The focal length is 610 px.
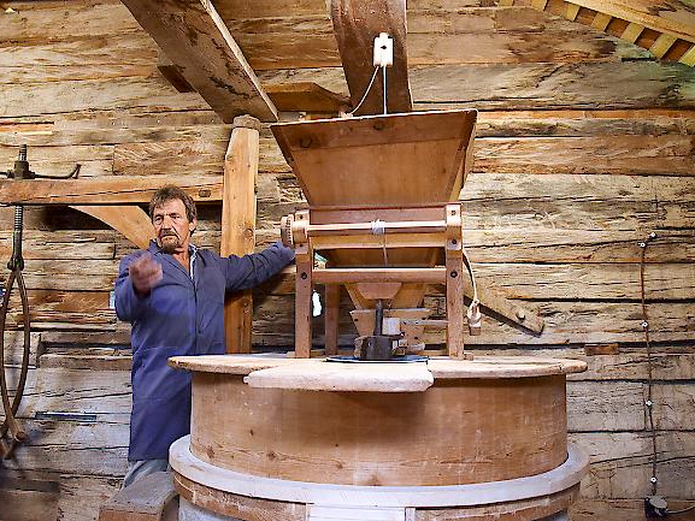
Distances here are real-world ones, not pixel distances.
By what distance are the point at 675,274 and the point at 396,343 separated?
6.16 ft

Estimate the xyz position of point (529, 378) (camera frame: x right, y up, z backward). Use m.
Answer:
(0.57, -0.37, -1.92)

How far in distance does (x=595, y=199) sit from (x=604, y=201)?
5cm

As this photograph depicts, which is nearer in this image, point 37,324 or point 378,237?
point 378,237

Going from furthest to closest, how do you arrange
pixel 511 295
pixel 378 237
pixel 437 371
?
pixel 511 295 > pixel 378 237 > pixel 437 371

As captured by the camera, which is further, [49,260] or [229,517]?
[49,260]

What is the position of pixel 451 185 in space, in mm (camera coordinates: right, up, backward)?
(396, 285, -2335)

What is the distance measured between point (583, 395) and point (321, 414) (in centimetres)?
196

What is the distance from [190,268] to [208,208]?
0.63m

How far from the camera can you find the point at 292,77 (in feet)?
12.3

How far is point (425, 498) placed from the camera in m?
1.73

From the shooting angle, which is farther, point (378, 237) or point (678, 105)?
point (678, 105)

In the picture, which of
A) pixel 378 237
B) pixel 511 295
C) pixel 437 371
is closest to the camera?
pixel 437 371

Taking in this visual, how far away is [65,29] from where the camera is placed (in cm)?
402

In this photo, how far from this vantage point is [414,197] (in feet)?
7.70

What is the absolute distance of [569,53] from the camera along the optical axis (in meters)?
3.55

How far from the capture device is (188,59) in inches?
117

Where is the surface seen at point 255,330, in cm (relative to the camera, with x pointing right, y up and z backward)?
(-52, -40, -350)

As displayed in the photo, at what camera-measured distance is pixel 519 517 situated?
1812 millimetres

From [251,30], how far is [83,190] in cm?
138

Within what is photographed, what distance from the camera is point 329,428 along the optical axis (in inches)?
71.8

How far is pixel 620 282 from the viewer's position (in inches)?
131

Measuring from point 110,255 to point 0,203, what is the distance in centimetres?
74
